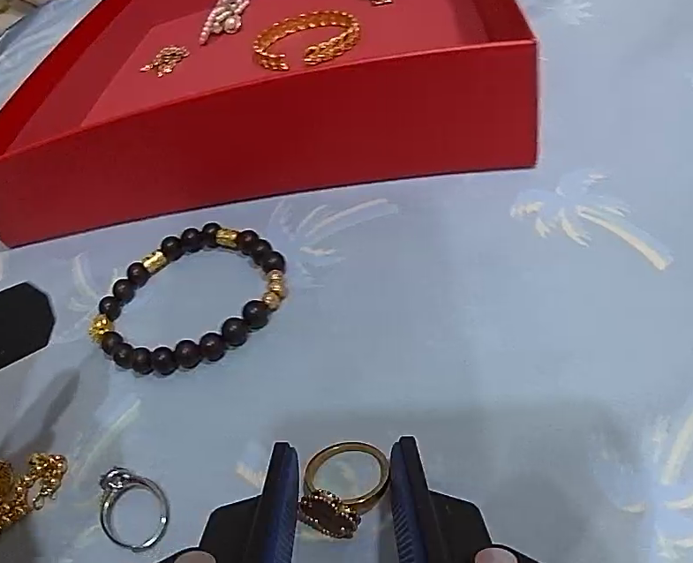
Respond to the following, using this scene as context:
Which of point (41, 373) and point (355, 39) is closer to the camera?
point (41, 373)

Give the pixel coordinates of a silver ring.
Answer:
(134, 507)

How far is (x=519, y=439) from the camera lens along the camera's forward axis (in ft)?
0.40

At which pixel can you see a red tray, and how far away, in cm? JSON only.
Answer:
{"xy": [256, 148], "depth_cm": 18.4}

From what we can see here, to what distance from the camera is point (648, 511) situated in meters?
0.10

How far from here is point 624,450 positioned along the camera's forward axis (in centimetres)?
11.4

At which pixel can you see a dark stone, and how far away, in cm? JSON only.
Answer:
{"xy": [344, 488], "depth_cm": 12.5}

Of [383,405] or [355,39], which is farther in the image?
[355,39]

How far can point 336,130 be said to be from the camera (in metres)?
0.18

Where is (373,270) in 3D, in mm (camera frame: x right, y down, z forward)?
(8, -3, 168)

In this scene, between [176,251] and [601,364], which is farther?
[176,251]

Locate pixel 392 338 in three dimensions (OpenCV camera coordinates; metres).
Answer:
(0.013, 0.016, 0.150)

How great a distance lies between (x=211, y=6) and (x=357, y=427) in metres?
0.35

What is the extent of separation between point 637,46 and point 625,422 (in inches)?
7.61

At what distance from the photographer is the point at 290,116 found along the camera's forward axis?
0.565 feet

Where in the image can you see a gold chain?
(18, 492)

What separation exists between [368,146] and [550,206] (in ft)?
0.21

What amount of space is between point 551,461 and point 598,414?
18 millimetres

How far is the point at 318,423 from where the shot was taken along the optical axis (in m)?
0.14

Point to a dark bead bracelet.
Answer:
(192,298)

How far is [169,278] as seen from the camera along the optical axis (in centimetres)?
18.7

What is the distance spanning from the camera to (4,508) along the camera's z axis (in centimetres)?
13.7
